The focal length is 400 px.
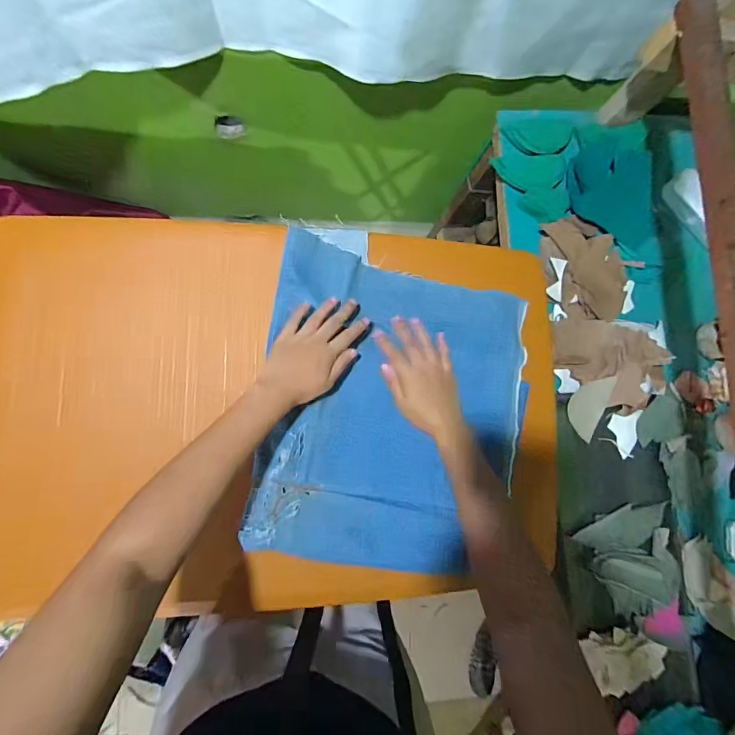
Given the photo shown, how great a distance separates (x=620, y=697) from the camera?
0.642 m

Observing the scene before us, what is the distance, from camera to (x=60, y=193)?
1006 mm

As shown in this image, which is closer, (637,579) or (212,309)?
(212,309)

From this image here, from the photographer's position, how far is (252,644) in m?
0.511

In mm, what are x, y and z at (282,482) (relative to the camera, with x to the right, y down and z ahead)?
(-98, 132, 471)

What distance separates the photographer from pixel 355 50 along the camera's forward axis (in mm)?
611

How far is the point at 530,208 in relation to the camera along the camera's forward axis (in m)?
0.694

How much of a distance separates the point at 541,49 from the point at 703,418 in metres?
0.691

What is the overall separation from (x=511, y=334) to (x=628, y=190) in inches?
15.27

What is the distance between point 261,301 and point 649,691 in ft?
2.813

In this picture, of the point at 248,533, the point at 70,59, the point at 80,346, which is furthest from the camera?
the point at 70,59

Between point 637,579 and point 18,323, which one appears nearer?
point 18,323

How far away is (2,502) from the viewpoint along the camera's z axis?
0.478m

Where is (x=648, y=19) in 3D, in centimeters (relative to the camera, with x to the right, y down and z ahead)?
(42.4, -52.6, 59.5)

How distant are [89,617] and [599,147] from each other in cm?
91.8

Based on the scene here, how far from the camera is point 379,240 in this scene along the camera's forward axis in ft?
1.829

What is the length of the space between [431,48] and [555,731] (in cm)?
83.8

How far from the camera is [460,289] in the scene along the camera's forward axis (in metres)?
0.567

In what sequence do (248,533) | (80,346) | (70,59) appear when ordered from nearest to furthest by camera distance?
(248,533) < (80,346) < (70,59)

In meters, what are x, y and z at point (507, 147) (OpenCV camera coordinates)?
(0.250, -0.393, 0.709)

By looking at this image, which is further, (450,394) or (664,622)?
(664,622)

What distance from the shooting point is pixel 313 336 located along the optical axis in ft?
1.555

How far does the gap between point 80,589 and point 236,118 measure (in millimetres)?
868
